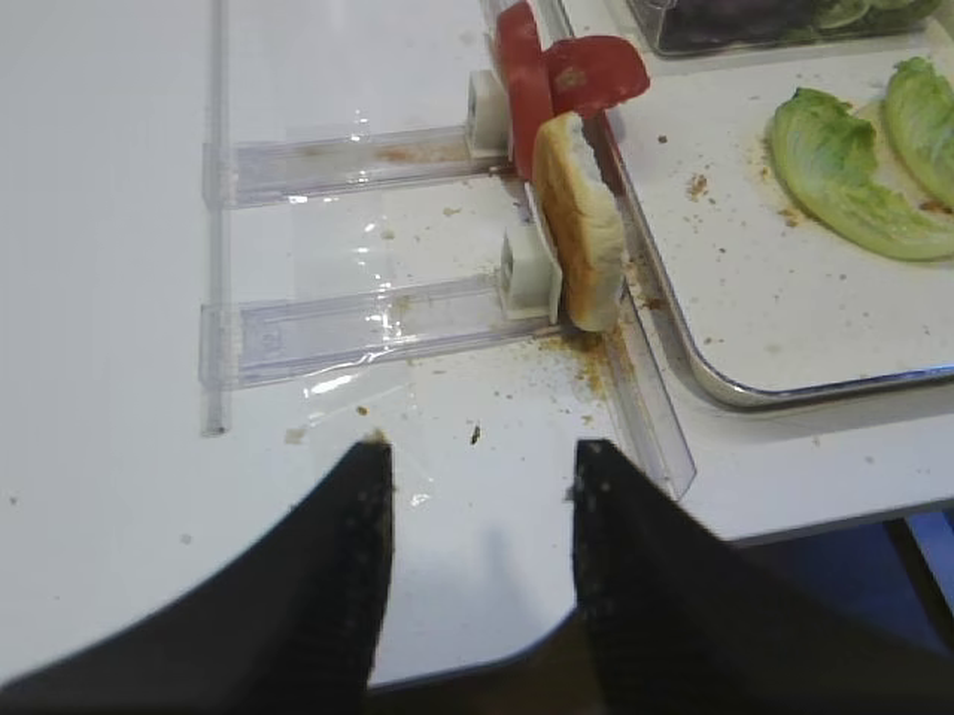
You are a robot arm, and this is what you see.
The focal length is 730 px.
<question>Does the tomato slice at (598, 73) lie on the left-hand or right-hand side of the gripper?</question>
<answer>right</answer>
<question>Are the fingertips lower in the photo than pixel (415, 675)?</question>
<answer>no</answer>
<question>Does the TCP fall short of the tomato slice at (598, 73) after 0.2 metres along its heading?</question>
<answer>yes</answer>
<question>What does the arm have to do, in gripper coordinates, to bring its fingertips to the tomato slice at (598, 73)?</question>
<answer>right: 0.058 metres, then up: 0.053 metres, then forward: 0.261 metres</answer>
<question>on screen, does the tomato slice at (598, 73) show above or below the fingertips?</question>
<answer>above</answer>
